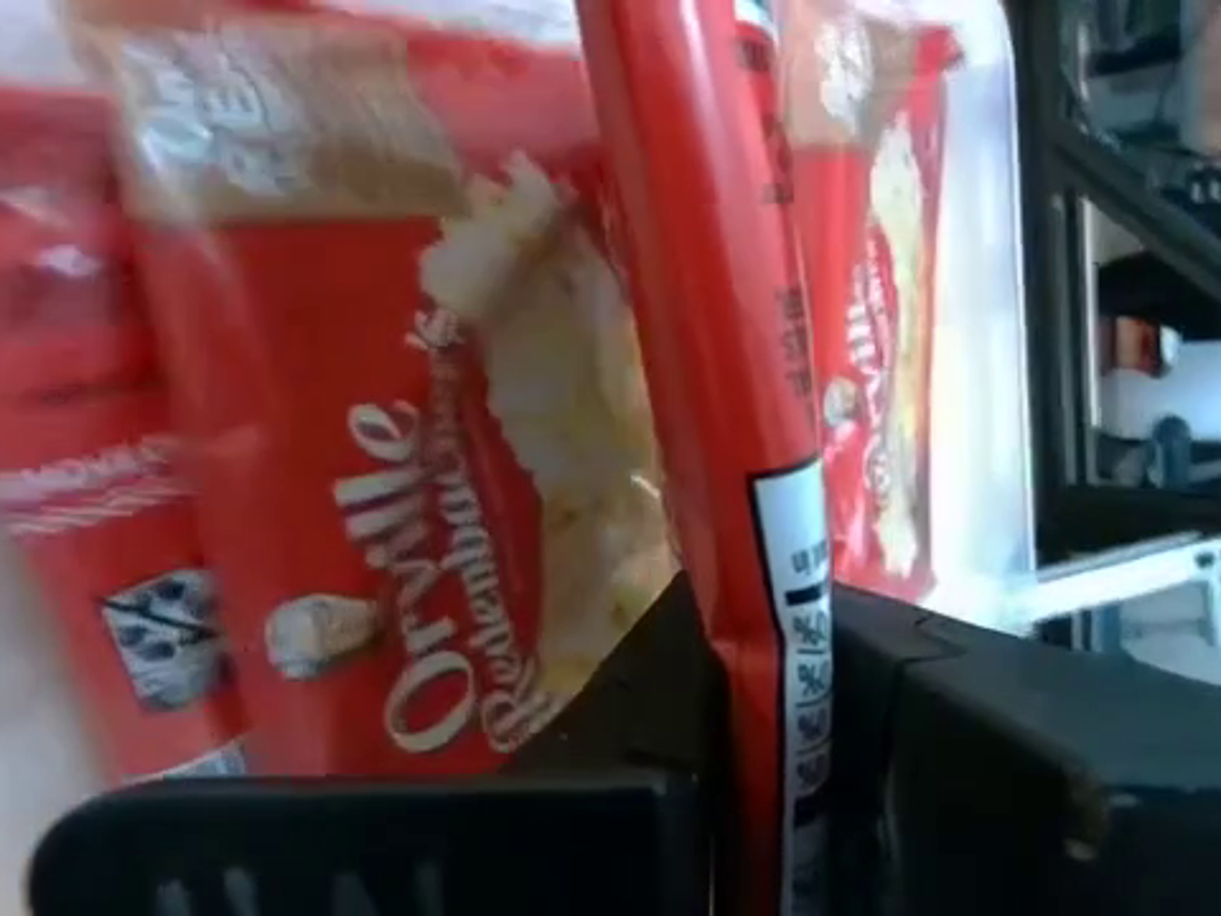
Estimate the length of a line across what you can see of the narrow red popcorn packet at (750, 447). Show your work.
Physical size ≈ 1.4 cm
Edge pixels: (667, 463), (822, 435)
Size in the image = √((822 - 667)² + (463 - 435)²) = 158 px
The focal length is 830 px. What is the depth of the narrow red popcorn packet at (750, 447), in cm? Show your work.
Distance from the camera = focal length × physical size / size in the image = 830 × 1.4 / 158 = 7.4 cm
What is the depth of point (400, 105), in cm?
11.5
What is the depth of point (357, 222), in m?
0.12
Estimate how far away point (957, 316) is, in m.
0.41
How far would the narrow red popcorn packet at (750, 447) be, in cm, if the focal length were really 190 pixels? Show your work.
Distance from the camera = focal length × physical size / size in the image = 190 × 1.4 / 158 = 1.7 cm
